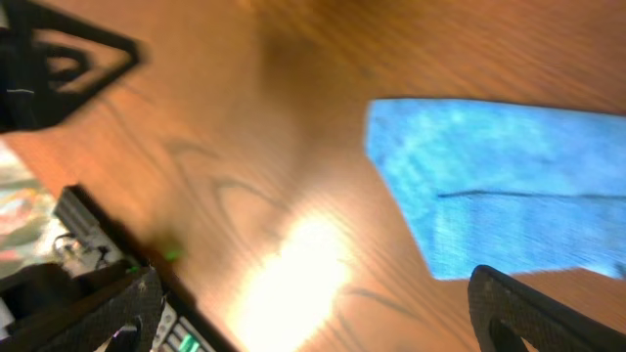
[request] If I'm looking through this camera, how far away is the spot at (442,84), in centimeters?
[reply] 32.0 cm.
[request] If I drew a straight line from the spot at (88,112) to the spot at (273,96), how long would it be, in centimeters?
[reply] 35.2 cm.
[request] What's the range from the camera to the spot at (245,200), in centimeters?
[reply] 41.3 cm.
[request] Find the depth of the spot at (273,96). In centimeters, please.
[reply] 39.3 cm.
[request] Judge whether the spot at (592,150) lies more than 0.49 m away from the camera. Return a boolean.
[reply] False
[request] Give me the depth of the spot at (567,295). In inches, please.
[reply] 11.2 in.
